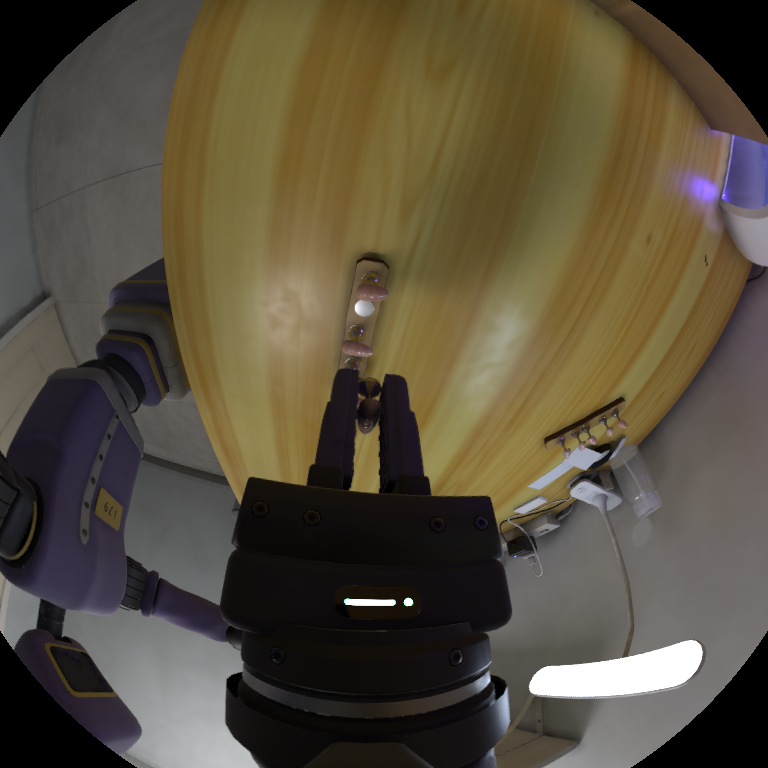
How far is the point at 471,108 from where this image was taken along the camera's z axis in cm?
8.9

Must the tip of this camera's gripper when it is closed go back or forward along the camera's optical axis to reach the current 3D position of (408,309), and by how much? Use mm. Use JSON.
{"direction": "forward", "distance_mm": 43}

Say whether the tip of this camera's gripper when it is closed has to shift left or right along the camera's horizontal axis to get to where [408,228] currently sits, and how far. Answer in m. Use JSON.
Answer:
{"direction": "right", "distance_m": 0.021}

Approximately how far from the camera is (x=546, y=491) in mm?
372

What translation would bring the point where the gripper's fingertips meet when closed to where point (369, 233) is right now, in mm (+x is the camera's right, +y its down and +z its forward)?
(-1, -86, 10)

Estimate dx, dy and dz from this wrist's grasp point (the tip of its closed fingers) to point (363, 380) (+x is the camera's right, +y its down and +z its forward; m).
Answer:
(-0.003, -0.002, -0.004)

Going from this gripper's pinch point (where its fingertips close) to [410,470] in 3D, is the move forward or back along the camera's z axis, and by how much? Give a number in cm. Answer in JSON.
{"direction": "back", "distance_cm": 4.4}

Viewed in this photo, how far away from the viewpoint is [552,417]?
249 mm

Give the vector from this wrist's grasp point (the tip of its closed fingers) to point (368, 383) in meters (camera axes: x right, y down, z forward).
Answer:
(0.000, -0.001, -0.005)

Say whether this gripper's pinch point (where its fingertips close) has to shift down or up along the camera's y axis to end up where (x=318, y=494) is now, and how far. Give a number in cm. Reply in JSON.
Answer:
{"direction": "down", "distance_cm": 2.8}

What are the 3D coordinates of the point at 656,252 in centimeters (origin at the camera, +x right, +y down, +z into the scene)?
(22.4, -10.8, 12.6)

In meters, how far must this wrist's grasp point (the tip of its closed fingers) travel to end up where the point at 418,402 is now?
0.106

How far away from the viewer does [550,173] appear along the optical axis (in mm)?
108

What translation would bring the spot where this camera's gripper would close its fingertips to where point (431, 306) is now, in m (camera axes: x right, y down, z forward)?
(0.038, -0.051, 0.042)

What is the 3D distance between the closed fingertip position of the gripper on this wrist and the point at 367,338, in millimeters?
57

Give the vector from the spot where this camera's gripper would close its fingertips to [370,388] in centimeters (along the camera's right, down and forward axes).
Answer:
(0.1, 0.2, -0.6)

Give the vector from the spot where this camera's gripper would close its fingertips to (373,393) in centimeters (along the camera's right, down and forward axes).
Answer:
(0.2, 0.4, -0.5)
